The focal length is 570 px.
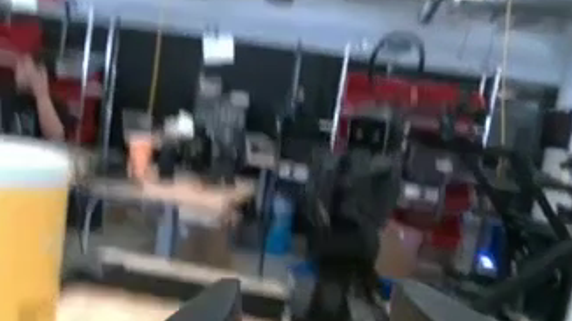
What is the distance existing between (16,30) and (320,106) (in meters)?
2.598

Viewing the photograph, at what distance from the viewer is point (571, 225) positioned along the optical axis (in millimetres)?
2713

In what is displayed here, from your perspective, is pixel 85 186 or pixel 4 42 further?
pixel 4 42

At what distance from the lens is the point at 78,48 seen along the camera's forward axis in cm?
478.1

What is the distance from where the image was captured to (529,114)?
13.608 ft

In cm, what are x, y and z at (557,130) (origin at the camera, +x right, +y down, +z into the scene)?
(178.3, -19.0, 381.6)

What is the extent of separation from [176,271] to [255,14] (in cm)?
409.5

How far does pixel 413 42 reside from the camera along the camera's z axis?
4.690 metres

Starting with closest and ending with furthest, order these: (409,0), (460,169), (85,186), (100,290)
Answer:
(100,290), (85,186), (460,169), (409,0)

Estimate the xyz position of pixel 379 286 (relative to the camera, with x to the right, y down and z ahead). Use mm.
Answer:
(135, 182, 810)

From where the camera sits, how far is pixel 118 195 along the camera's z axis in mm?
2138

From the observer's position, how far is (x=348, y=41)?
4.720 metres

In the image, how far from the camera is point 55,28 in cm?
476.5

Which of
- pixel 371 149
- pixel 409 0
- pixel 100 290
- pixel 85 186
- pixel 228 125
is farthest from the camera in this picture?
pixel 409 0

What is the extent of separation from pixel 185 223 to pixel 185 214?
0.044m

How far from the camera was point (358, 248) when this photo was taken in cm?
74.0

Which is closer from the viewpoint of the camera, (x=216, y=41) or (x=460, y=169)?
(x=460, y=169)

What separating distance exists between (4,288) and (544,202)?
2.793 m

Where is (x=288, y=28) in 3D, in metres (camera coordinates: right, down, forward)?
(0.016, -1.062, 4.739)

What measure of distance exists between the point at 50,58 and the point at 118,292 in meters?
4.481

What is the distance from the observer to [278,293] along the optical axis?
84.5cm

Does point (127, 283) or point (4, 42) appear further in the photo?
point (4, 42)

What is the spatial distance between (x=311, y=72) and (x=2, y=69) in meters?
2.576
